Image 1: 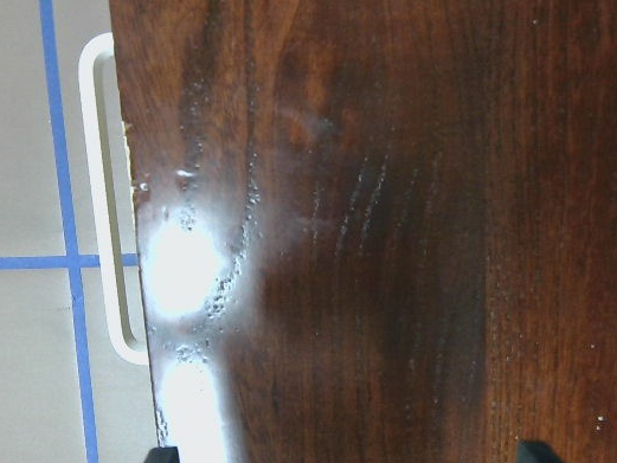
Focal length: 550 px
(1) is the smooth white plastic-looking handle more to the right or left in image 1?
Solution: left
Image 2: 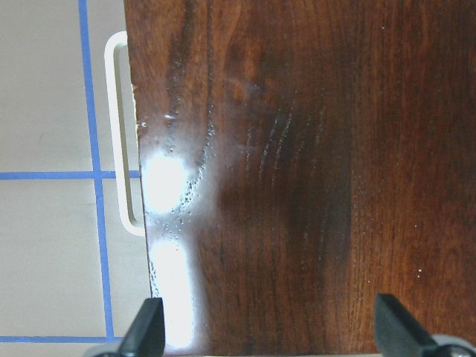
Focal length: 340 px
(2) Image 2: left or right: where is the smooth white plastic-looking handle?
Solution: left
